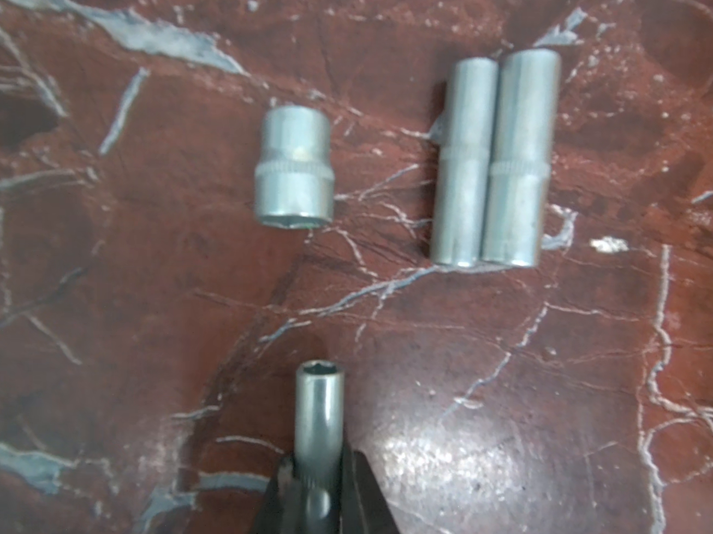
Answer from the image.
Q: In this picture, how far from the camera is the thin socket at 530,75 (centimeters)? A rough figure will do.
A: I'd estimate 9 cm.
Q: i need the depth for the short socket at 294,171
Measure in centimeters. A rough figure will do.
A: Its depth is about 8 cm.
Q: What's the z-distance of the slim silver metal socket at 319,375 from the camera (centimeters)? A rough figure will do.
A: 9 cm.
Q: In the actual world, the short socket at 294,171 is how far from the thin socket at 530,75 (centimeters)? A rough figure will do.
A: roughly 6 cm
